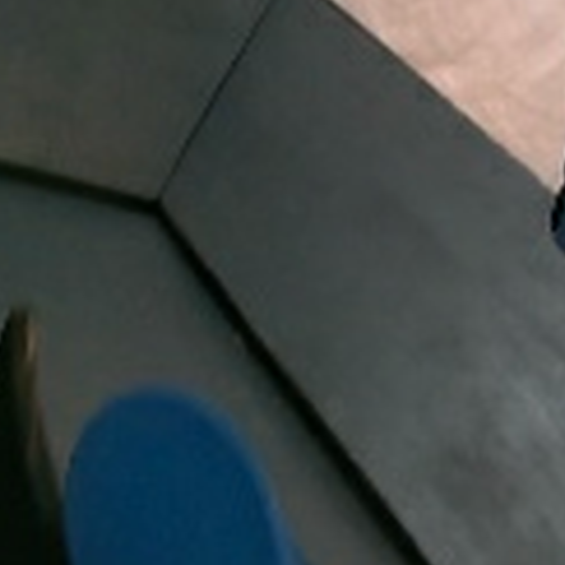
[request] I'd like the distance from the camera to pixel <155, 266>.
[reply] About 0.437 meters.
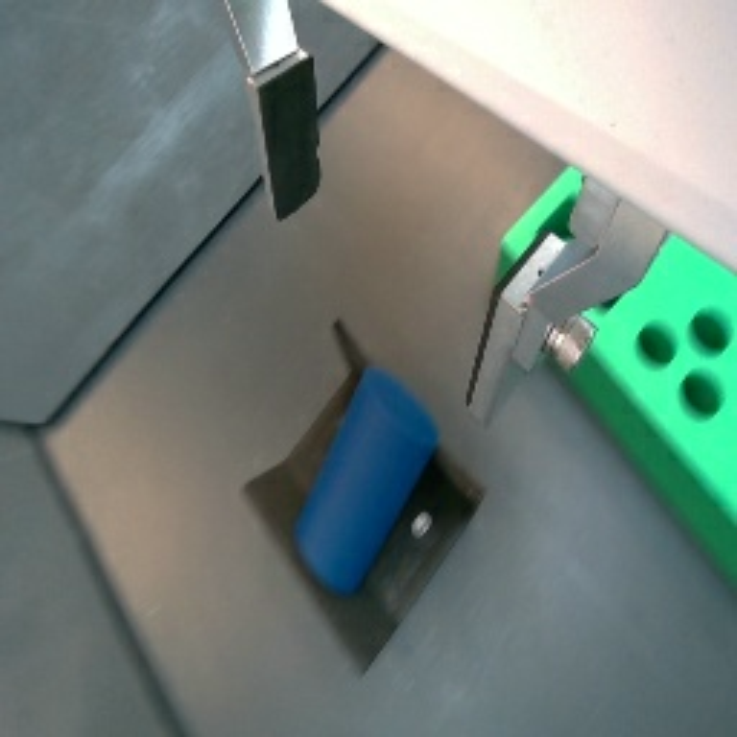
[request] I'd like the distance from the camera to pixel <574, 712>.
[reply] About 0.274 meters.
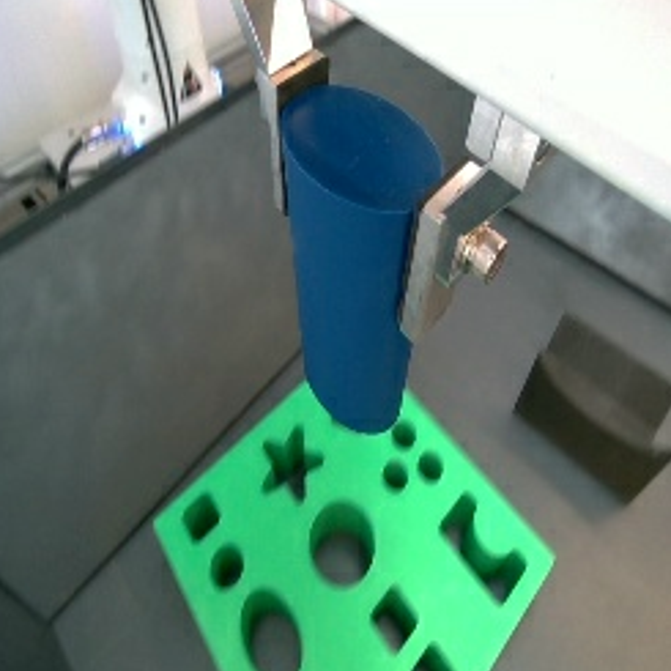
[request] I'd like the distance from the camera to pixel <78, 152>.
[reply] About 0.628 meters.
